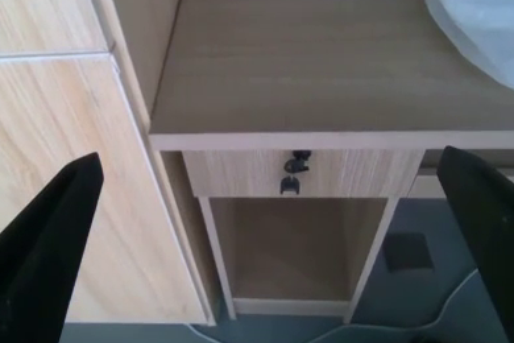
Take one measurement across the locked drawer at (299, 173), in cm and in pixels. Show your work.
Real size ≈ 28.5 cm
Edge pixels: (189, 173), (415, 173)
Size in pixels = 415 − 189 = 226 px
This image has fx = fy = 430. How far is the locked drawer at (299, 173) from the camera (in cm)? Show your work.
Depth = focal length × real size / size in pixels = 430 × 28.5 / 226 = 54.2 cm
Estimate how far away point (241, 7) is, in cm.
62.5
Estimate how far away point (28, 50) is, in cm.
40.5
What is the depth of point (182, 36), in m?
0.59
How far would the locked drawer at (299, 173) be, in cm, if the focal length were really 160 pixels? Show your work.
Depth = focal length × real size / size in pixels = 160 × 28.5 / 226 = 20.2 cm
